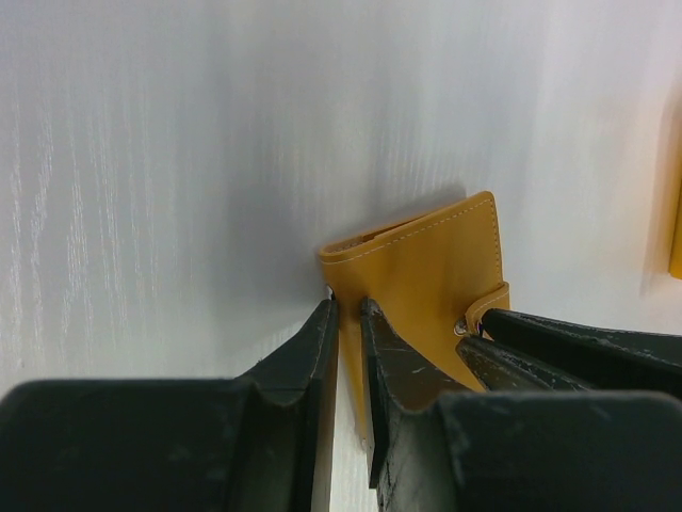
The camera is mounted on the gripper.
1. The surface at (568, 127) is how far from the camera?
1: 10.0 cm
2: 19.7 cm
2: 19.7 cm
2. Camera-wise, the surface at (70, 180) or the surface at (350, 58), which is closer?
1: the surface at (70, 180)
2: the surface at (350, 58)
1: the surface at (70, 180)
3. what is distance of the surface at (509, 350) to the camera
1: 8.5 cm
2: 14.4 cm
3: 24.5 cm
2: 14.4 cm
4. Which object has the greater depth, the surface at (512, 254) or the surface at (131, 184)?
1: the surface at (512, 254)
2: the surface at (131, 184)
1: the surface at (512, 254)
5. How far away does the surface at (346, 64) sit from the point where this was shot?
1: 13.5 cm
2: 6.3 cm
1: 13.5 cm
